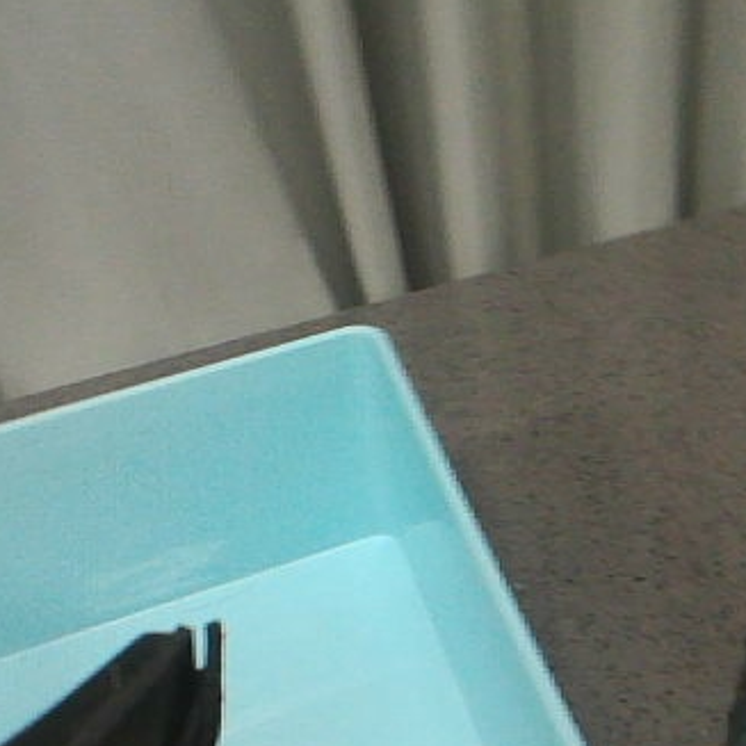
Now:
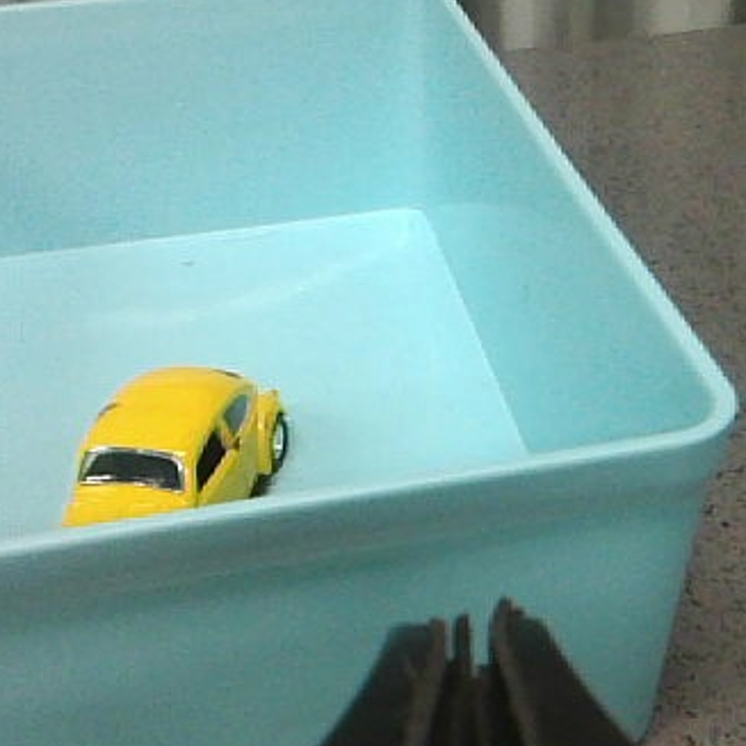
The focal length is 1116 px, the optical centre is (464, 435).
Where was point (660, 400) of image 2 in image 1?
out of view
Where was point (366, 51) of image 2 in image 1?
[318, 408]
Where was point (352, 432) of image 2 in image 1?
out of view
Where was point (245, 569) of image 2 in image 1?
out of view
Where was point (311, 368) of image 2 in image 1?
out of view
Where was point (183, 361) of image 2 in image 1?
out of view
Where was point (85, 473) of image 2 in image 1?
out of view
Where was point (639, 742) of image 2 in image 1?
out of view
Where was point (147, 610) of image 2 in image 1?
out of view
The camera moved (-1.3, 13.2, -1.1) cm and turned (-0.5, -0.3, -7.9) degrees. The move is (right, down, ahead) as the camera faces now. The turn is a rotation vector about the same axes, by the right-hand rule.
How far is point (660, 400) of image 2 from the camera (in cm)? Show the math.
Same point in image 1: out of view, so can't triangulate
Depth by eye: about 23.4 cm
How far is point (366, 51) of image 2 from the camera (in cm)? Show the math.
Same point in image 1: (318, 408)
Lens distortion: small
With the camera's turn undone = (318, 408) rotated by (0.5, 0.3, 7.9) degrees = (330, 379)
Shift in y = 379 - 51 = 328 px
Pixels from centre = 379 - 435 = -56 px
Depth = (focal length * move down - pixels from centre * move ahead) / shift = (1116 * 13.2 - (-56) * (-1.1)) / 328 = (14731.2 - 61.6) / 328 = 14669.6 / 328 = 44.7 cm
